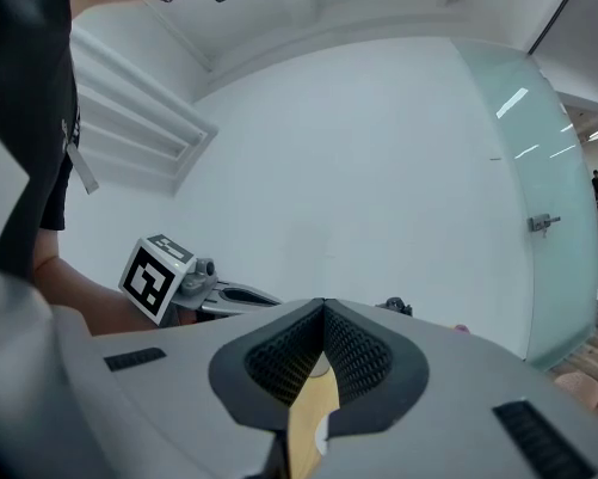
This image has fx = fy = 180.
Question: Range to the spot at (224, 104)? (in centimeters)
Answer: about 123.5 cm

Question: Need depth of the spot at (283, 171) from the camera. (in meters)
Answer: about 1.037 m

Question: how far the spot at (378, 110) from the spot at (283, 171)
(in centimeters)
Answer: about 68.3 cm

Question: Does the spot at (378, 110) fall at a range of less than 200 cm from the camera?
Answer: yes

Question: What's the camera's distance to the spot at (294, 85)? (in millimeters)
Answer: about 1007 mm

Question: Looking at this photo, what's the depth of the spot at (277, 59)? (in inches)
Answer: about 47.8 in

